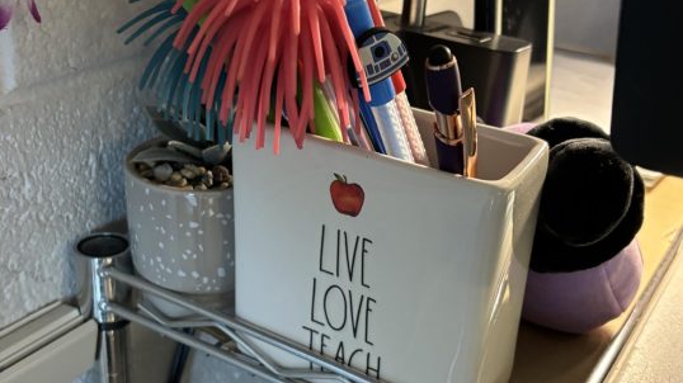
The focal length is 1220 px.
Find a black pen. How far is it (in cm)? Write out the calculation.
Location: (451, 113)
Edge pixels: (438, 45), (464, 175)
Size in the image = √((464 - 438)² + (175 - 45)²) = 133 px
True size ≈ 5.7 cm
Distance = focal length · true size / size in the image = 1220 · 5.7 / 133 = 52.3 cm
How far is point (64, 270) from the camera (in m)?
0.677
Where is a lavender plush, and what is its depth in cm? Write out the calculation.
Location: (584, 232)
Edge pixels: (579, 331), (589, 123)
Size in the image = √((589 - 579)² + (331 - 123)²) = 208 px
True size ≈ 10.0 cm
Distance = focal length · true size / size in the image = 1220 · 10.0 / 208 = 58.7 cm
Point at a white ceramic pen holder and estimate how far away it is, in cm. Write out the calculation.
Location: (391, 260)
Edge pixels: (236, 222), (521, 291)
Size in the image = √((521 - 236)² + (291 - 222)²) = 293 px
True size ≈ 13.0 cm
Distance = focal length · true size / size in the image = 1220 · 13.0 / 293 = 54.1 cm
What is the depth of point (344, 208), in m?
0.541
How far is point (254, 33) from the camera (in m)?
0.512
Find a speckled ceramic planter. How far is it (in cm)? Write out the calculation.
Location: (182, 239)
Edge pixels: (128, 156), (224, 306)
Size in the image = √((224 - 128)² + (306 - 156)²) = 178 px
True size ≈ 8.9 cm
Distance = focal length · true size / size in the image = 1220 · 8.9 / 178 = 61.0 cm
